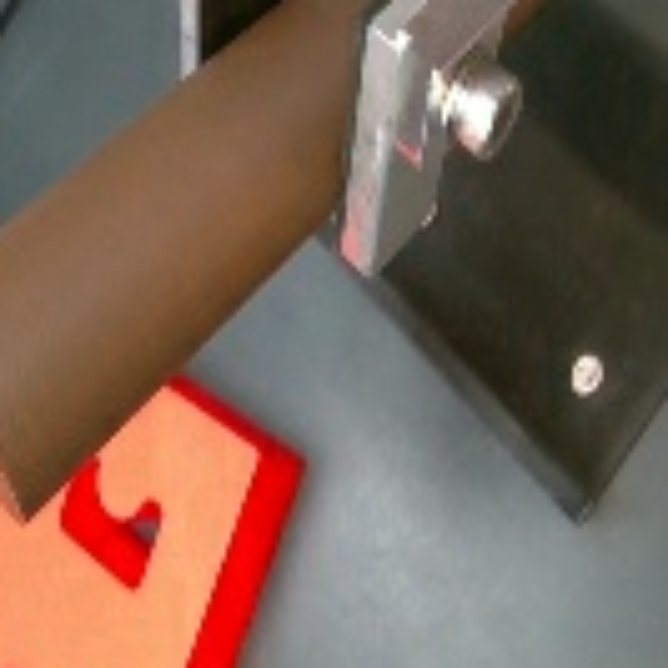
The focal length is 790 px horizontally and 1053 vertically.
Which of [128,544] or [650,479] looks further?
[128,544]

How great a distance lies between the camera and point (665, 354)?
0.28m

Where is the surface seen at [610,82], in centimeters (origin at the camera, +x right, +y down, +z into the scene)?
(9.4, -6.5, 27.7)

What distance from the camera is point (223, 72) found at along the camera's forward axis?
0.457ft

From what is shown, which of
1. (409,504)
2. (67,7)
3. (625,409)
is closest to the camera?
(625,409)

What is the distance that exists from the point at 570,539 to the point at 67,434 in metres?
0.22

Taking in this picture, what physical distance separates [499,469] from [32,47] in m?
0.28

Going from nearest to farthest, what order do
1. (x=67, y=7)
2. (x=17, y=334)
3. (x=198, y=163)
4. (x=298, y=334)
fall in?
(x=17, y=334), (x=198, y=163), (x=298, y=334), (x=67, y=7)

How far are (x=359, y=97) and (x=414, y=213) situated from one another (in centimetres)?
2.1

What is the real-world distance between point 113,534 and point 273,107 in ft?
0.70

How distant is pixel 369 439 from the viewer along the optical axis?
1.038ft

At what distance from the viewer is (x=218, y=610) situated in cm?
28.8

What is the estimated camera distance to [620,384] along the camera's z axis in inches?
11.21

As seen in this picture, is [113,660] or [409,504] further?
[409,504]

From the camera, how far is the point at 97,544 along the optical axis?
30.3 centimetres

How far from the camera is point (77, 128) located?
1.237ft

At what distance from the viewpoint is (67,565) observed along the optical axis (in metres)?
0.29

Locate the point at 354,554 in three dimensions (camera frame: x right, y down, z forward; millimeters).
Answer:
(7, 65, 313)

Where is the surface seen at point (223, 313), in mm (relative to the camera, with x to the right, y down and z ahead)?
(-19, -3, 133)

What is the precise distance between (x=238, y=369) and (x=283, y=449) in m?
0.04

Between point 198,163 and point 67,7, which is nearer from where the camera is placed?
point 198,163

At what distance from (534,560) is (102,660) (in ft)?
0.52

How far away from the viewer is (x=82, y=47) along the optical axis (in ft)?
1.25
